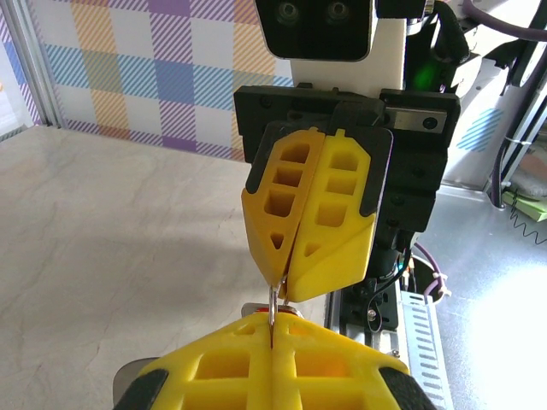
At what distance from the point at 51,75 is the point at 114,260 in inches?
23.25

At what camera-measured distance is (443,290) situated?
45.9 cm

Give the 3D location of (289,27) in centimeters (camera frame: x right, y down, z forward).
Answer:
(0.8, -6.6, 12.4)

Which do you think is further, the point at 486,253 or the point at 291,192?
the point at 486,253

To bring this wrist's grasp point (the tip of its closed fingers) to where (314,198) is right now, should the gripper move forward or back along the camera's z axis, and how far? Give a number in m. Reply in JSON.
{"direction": "forward", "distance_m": 0.027}

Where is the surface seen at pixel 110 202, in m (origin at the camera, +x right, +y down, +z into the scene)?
(-0.267, -0.006, 0.565)

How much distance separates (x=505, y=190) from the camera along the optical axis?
651mm

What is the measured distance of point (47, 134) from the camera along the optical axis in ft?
2.454

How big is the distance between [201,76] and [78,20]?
0.936ft

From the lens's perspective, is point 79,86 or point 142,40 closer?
point 142,40

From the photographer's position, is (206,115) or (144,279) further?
(206,115)

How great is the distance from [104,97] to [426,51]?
77.6cm

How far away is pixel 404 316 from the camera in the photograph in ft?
1.398

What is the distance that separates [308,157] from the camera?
0.129 m

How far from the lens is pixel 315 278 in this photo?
4.38 inches

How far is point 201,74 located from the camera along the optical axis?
0.712 meters

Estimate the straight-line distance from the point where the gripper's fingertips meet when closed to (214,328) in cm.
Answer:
32.4

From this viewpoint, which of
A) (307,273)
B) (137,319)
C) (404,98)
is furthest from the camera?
(137,319)

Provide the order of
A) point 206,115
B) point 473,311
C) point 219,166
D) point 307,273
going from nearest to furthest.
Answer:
point 307,273, point 473,311, point 219,166, point 206,115

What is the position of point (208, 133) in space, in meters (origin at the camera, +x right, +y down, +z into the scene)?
(-0.140, -0.170, 0.786)

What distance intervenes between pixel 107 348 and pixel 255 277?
0.195 m

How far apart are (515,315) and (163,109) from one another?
2.492 feet

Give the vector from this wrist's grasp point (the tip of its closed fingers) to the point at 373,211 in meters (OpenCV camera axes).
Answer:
(0.035, -0.033, 0.021)

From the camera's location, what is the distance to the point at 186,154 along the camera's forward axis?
0.718 metres

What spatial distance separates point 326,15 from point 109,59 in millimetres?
770

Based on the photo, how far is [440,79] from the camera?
22.2 centimetres

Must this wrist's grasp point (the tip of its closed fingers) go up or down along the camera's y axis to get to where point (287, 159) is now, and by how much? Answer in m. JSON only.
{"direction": "up", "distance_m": 0.054}
